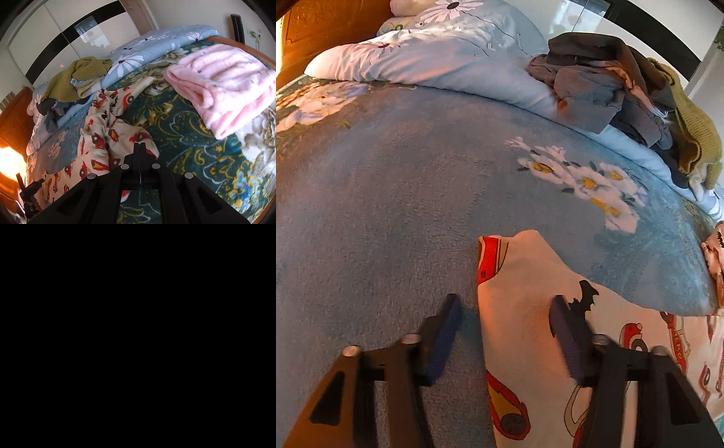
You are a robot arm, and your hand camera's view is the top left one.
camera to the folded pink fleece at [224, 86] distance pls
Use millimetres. about 122 mm
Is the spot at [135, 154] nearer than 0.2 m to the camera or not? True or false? true
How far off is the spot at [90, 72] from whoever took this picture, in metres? about 0.408 m
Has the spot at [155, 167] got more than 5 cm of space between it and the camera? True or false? true
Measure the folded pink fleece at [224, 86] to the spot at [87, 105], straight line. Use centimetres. about 53.1 cm
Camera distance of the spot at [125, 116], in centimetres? about 29.5 cm
